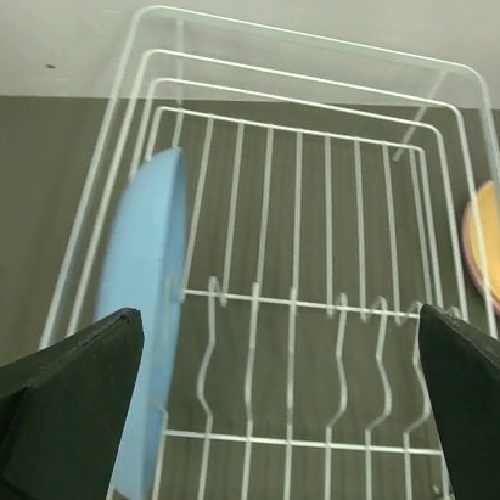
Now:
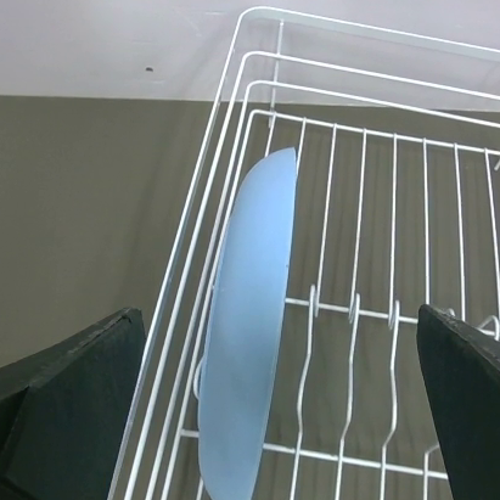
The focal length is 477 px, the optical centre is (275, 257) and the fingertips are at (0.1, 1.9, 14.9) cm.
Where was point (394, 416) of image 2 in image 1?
[290, 395]
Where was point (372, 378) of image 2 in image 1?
[276, 362]
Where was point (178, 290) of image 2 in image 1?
[78, 287]
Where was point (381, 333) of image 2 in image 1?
[281, 318]
